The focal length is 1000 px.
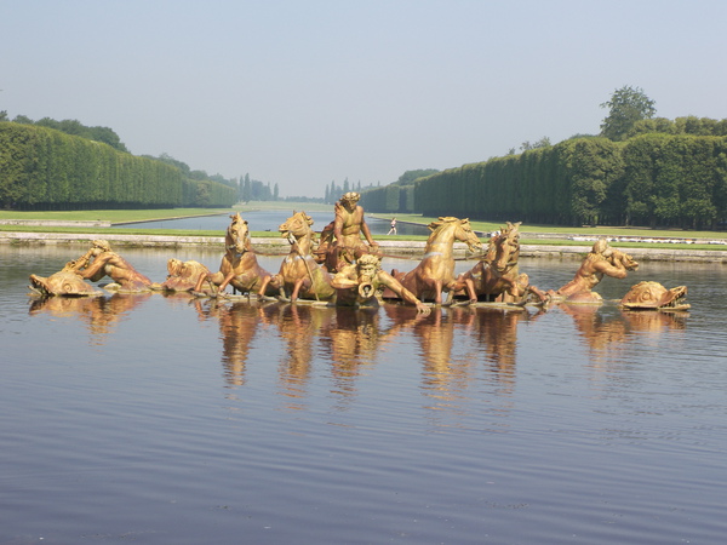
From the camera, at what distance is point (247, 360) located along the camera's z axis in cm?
1178

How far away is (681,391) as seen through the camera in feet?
35.2

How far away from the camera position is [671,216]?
73.3 metres

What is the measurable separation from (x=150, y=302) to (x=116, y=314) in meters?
2.22

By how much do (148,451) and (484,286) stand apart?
12.7 metres

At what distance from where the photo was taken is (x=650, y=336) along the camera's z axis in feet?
51.4

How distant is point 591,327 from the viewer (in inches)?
653

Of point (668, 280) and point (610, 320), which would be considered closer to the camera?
point (610, 320)

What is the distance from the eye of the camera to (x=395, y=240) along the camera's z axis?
140 feet

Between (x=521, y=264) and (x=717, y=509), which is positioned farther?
(x=521, y=264)

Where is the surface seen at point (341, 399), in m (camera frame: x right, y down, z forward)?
(-0.22, 1.22, 9.59)

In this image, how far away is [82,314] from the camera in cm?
1619

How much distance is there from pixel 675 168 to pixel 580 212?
7863mm

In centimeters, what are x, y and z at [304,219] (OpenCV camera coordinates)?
(-107, -96, 1820)

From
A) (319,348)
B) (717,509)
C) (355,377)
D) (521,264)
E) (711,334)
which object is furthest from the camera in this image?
(521,264)

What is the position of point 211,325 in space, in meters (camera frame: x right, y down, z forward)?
(-2.31, 0.80, 15.16)

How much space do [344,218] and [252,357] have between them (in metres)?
7.65

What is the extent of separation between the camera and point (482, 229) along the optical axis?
68000 millimetres

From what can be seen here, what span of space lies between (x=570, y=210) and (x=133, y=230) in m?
42.2

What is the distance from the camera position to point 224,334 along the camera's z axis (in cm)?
1404

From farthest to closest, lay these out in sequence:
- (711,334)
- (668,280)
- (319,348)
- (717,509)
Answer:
(668,280) → (711,334) → (319,348) → (717,509)

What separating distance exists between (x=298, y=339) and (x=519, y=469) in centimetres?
670

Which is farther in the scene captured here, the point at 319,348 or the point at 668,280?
the point at 668,280
